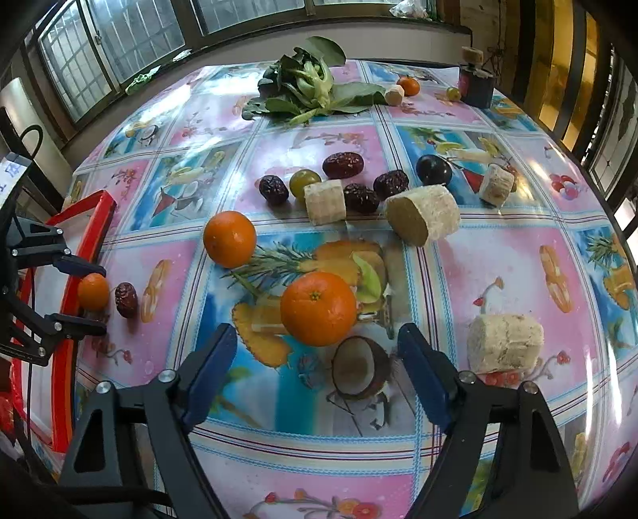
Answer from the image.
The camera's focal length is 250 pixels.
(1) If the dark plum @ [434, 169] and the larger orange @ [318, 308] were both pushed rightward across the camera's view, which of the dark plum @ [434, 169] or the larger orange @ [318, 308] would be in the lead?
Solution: the dark plum
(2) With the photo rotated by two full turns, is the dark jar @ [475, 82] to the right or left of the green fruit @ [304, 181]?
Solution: right
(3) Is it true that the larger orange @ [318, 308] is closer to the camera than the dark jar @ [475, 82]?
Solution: yes
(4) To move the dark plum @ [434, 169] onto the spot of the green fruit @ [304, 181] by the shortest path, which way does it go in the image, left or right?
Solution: left
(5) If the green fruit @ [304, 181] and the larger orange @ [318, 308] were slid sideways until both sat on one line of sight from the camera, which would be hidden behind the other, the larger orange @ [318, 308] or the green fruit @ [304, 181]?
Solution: the green fruit
